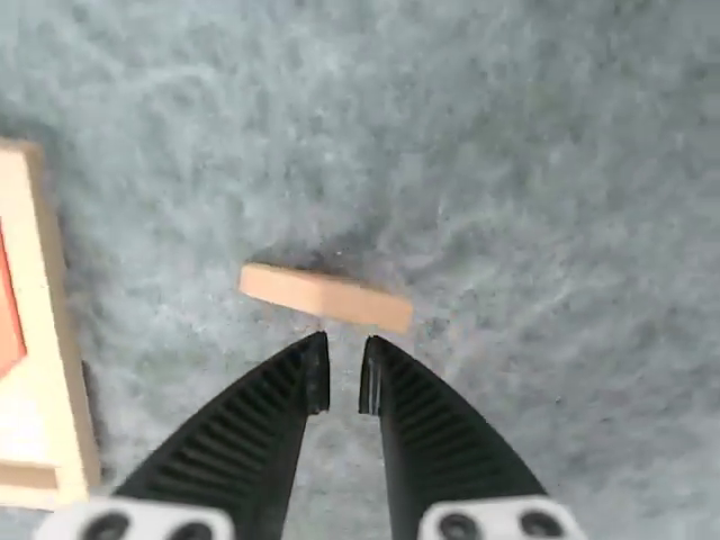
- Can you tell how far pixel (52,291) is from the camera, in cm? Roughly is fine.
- 14cm
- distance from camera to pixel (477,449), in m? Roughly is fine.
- 0.09m
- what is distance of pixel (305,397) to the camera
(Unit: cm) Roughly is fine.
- 11cm
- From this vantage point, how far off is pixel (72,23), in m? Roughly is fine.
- 0.12m
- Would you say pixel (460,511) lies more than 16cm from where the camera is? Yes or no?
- No
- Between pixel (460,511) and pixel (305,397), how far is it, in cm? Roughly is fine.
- 5cm
